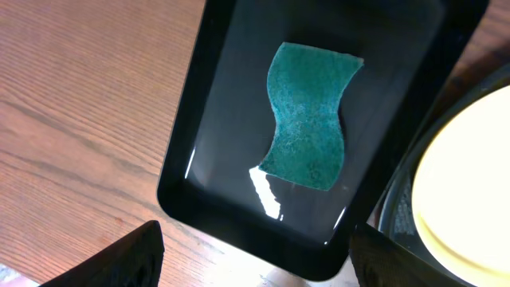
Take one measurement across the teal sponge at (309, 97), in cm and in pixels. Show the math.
Actual size ≈ 11.2 cm
Endpoints: (293, 181), (319, 48)
Apparent size = √((319 − 293)² + (181 − 48)²) = 136 px
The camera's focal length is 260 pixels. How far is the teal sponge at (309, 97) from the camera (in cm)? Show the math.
Depth = focal length × actual size / apparent size = 260 × 11.2 / 136 = 21.4 cm
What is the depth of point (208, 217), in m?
0.268
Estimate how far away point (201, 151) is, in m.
0.275
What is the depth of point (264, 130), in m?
0.256
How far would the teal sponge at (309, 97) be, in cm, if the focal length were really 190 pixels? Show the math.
Depth = focal length × actual size / apparent size = 190 × 11.2 / 136 = 15.6 cm
